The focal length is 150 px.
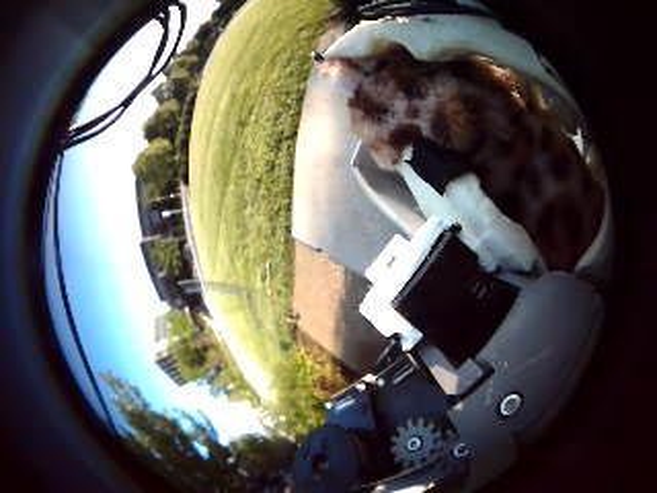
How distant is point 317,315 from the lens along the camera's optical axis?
1.55 m

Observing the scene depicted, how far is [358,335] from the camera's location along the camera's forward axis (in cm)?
124.5

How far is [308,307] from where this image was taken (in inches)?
63.24

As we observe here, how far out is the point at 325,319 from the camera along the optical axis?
147.9 centimetres

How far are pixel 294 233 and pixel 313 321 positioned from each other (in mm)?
1418

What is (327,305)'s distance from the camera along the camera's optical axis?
1398 millimetres

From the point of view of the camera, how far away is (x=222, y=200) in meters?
2.66

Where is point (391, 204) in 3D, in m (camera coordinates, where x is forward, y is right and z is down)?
(0.175, 0.076, -0.046)

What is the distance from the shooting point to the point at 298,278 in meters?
1.58

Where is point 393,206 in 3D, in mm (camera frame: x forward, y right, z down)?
(174, 78, -43)

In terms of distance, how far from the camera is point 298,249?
1468 millimetres

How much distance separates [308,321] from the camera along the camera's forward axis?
1.69 meters

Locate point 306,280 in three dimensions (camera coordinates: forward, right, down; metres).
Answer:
(1.497, -0.197, 0.366)

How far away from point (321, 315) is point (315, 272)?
494 millimetres
